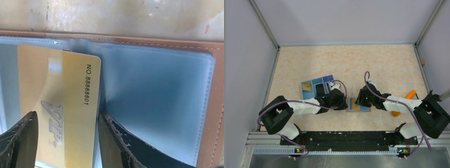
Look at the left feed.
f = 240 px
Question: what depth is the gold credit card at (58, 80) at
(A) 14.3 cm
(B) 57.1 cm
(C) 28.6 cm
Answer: A

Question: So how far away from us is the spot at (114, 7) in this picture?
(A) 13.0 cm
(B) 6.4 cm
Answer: A

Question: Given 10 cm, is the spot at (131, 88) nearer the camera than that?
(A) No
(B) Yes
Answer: A

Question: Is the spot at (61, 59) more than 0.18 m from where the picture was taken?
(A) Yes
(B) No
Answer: B

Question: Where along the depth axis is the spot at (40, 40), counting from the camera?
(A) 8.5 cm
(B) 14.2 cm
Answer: B

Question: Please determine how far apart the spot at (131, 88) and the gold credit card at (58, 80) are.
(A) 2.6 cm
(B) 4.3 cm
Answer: B

